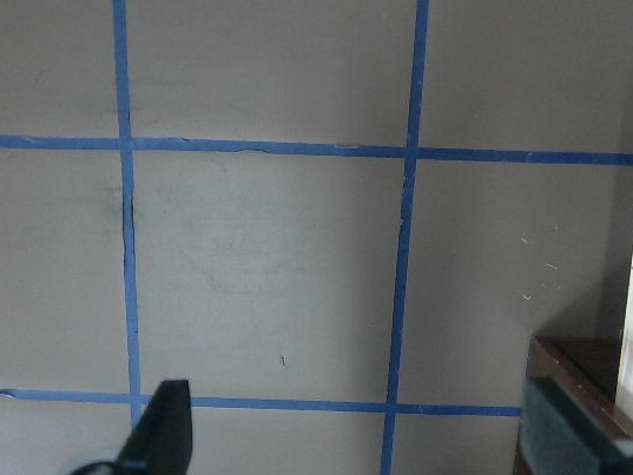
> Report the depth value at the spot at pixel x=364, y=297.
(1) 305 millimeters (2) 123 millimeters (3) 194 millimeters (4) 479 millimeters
4
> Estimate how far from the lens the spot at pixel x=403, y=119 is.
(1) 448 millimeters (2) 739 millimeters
1
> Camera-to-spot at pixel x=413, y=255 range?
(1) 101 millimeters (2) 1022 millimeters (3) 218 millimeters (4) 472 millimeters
4
